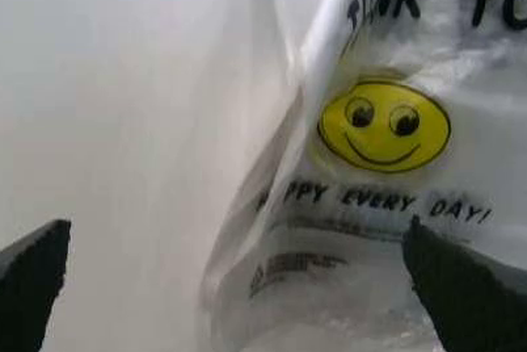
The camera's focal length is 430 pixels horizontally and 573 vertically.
Input: Estimate the distance from the camera to the yellow smiley. Use a full sentence.
Output: The depth of the yellow smiley is 367 millimetres.
Input: Figure out the length of the yellow smiley. Use a full sentence.
Output: The overall length of the yellow smiley works out to 99 millimetres.
Input: Tell me how far into the scene the bag located at (456, 113) sits, measured from the camera. Use a full sentence.
Output: The z-distance from the camera to the bag located at (456, 113) is 357 millimetres.
